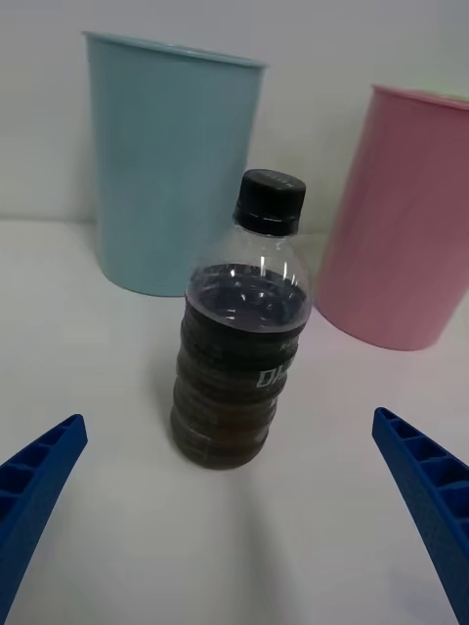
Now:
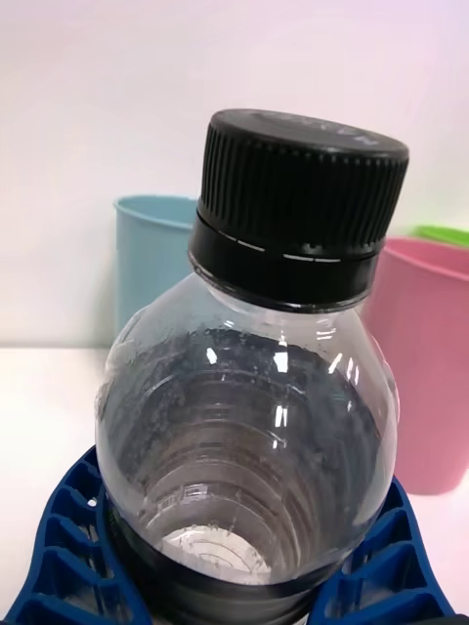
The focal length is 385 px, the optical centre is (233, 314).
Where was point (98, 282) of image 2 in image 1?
[76, 150]
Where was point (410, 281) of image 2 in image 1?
[401, 118]
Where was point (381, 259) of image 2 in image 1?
[373, 101]
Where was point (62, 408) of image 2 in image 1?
[46, 272]
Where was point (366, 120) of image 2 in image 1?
out of view
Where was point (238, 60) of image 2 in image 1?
out of view
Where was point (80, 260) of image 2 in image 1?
[55, 122]
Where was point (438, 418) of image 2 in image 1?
[418, 269]
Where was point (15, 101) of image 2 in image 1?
out of view
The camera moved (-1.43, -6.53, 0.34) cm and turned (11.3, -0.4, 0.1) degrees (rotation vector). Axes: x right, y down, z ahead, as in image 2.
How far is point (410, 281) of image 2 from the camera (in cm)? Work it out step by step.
Same point in image 1: (401, 118)
Lens distortion: small
Without the rotation = (401, 118) rotated by (-11.3, 0.4, -0.1) degrees = (391, 205)
Parallax in y = 205 - 281 = -76 px
Pixels from centre = 205 - 314 = -109 px
Depth = (focal length * move down - pixels from centre * move ahead) / parallax = (385 * (-6.53) - (-109) * 0.34) / (-76) = (-2514.05 - (-37.06)) / (-76) = -2476.99 / (-76) = 32.6 cm
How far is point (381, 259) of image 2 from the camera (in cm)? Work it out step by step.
Same point in image 1: (373, 101)
Lens distortion: small
Without the rotation = (373, 101) rotated by (-11.3, 0.4, -0.1) degrees = (364, 191)
Parallax in y = 191 - 259 = -68 px
Pixels from centre = 191 - 314 = -123 px
Depth = (focal length * move down - pixels from centre * move ahead) / parallax = (385 * (-6.53) - (-123) * 0.34) / (-68) = (-2514.05 - (-41.82)) / (-68) = -2472.23 / (-68) = 36.4 cm
